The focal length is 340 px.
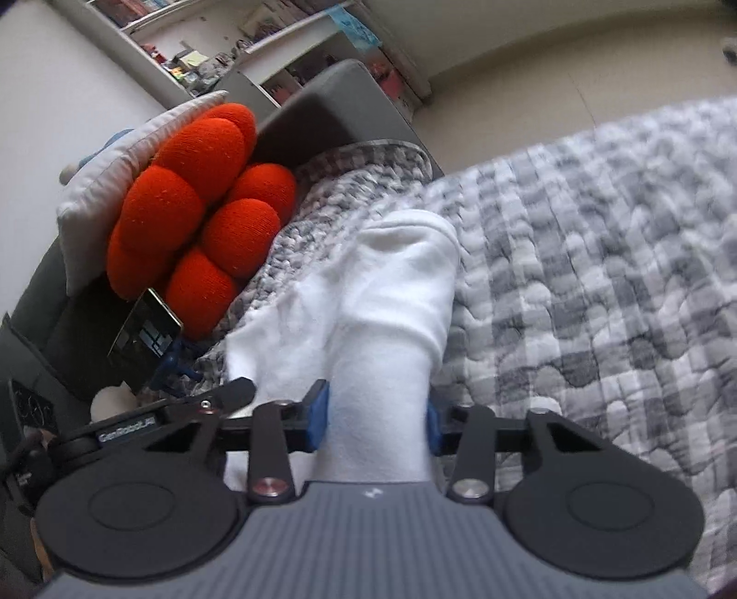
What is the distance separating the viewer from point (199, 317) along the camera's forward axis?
42.1 centimetres

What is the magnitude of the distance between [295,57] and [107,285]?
101.3 cm

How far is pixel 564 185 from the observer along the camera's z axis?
7.56 inches

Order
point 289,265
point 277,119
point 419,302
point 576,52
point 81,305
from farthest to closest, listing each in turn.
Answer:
point 576,52, point 81,305, point 277,119, point 289,265, point 419,302

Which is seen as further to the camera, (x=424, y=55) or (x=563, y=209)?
(x=424, y=55)

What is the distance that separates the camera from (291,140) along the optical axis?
1.698 ft

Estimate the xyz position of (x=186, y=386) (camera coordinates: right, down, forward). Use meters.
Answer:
(-0.259, 0.113, 0.426)

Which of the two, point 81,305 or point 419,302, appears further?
point 81,305

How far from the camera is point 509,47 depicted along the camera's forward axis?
4.233 feet

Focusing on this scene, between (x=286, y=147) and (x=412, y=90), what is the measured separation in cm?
145.2

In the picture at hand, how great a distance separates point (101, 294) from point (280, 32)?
3.254ft

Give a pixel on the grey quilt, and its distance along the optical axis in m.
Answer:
[598, 257], 0.151 m

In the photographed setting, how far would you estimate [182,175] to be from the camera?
375 mm

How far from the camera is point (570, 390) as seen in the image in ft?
0.42

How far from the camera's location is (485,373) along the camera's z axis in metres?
0.16

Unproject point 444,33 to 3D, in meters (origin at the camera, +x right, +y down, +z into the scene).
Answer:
(0.392, -1.432, 1.348)

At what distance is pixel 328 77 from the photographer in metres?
0.46

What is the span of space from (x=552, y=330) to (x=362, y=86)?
538 mm
